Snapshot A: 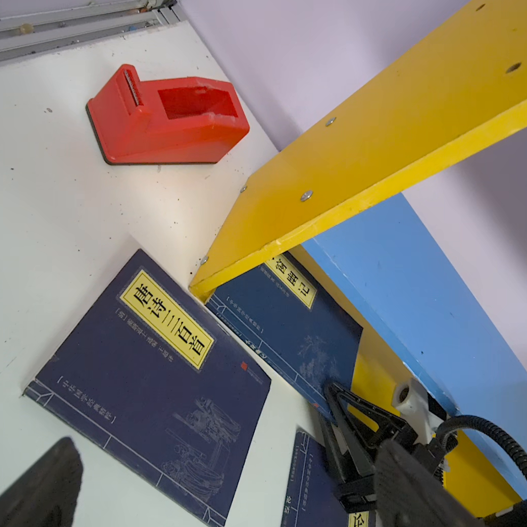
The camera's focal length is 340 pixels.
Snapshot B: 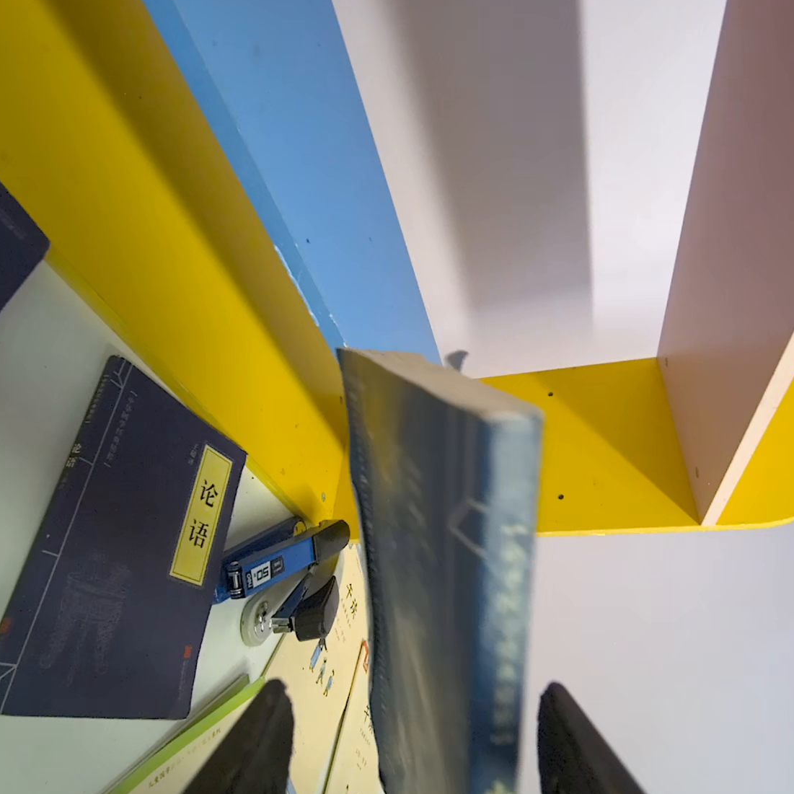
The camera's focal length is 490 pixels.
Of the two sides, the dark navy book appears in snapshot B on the left.
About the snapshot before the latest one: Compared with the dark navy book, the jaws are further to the right in the image.
